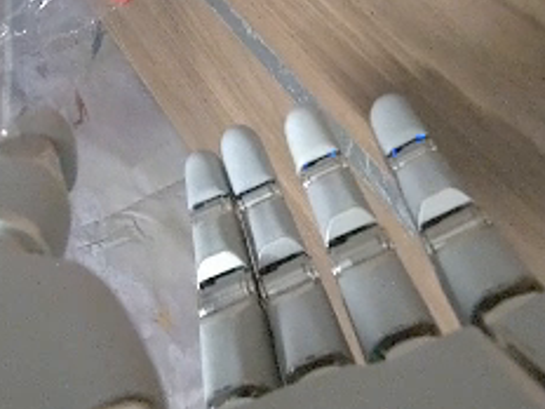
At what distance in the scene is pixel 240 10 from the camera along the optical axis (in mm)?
307

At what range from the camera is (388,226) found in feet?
0.877

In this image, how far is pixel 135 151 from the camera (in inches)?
24.22

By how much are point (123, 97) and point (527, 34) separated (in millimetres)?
576

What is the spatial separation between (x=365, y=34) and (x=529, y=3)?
0.255 feet

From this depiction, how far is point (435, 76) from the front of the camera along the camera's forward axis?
0.625 ft

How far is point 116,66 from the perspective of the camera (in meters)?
0.687

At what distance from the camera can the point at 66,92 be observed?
664mm

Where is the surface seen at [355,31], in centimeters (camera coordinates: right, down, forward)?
(3.4, -6.4, 22.1)

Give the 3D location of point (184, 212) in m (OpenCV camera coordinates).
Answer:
(-0.097, 0.009, 0.568)

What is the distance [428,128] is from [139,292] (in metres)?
0.379

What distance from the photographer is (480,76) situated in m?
0.173

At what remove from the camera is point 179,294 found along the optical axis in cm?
51.3

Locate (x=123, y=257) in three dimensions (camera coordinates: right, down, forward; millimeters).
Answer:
(-156, 52, 537)

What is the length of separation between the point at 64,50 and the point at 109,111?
127 mm

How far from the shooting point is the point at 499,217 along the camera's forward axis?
0.194 metres

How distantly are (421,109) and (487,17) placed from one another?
4.8cm
